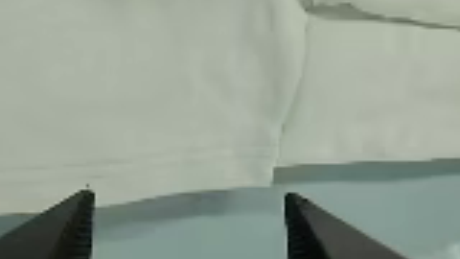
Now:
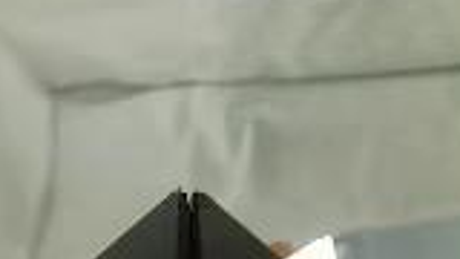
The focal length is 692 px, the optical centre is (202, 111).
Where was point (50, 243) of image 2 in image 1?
[379, 215]
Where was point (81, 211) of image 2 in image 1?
[404, 202]
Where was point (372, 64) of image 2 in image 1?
out of view
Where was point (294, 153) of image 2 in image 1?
out of view
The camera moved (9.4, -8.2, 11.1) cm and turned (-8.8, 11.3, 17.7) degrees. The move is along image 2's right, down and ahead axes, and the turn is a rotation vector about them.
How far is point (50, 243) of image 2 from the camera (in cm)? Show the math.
In image 1: (379, 215)
Lens distortion: small
With the camera's turn undone = (379, 215) rotated by (8.8, -11.3, -17.7) degrees = (246, 72)
Disparity in x = 246 - 50 = 196 px
Pixels from centre = 246 - 202 = 44 px
Depth = (focal length × move right - pixels from centre × move ahead) / disparity = (692 × 9.4 - 44 × 11.1) / 196 = (6504.8 - 488.4) / 196 = 6016.4 / 196 = 30.7 cm
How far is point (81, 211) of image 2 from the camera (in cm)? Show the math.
In image 1: (404, 202)
Lens distortion: small
With the camera's turn undone = (404, 202) rotated by (8.8, -11.3, -17.7) degrees = (265, 53)
Disparity in x = 265 - 81 = 184 px
Pixels from centre = 265 - 202 = 63 px
Depth = (focal length × move right - pixels from centre × move ahead) / disparity = (692 × 9.4 - 63 × 11.1) / 184 = (6504.8 - 699.3) / 184 = 5805.5 / 184 = 31.6 cm
